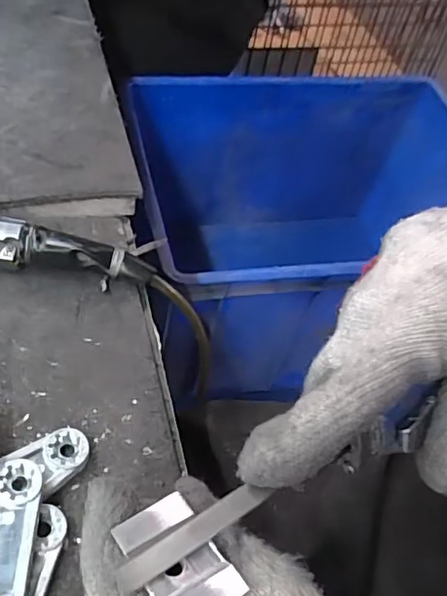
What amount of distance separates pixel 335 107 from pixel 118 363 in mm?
807

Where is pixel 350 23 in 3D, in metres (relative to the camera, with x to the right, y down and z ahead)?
(0.347, -0.775, 1.792)

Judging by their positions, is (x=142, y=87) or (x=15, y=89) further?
(x=142, y=87)

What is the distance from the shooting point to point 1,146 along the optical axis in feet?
1.438

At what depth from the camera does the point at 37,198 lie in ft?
1.336

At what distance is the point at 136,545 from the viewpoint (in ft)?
0.603

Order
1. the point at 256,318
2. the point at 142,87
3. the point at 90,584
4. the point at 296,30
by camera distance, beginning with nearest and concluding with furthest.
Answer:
the point at 90,584 → the point at 256,318 → the point at 142,87 → the point at 296,30

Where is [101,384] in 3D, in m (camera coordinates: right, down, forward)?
(-0.077, 0.055, 0.330)

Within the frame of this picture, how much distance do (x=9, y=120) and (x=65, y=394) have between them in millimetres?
264

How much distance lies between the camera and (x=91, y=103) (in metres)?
0.493

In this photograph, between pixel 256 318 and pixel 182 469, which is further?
pixel 256 318

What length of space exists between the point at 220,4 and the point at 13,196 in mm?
686

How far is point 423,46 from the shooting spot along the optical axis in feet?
6.417

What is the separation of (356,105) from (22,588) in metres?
0.974

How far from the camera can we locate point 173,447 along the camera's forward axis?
12.41 inches

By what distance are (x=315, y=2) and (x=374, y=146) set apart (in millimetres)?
810

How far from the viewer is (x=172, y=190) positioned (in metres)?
1.035

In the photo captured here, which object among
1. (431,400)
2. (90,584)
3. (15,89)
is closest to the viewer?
(90,584)

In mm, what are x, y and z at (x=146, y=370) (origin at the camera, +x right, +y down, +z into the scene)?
(-50, 48, 343)

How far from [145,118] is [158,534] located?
79.2 cm

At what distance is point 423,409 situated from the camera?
23.3 cm

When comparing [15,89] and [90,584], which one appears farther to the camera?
[15,89]

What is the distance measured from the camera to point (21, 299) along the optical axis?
357mm
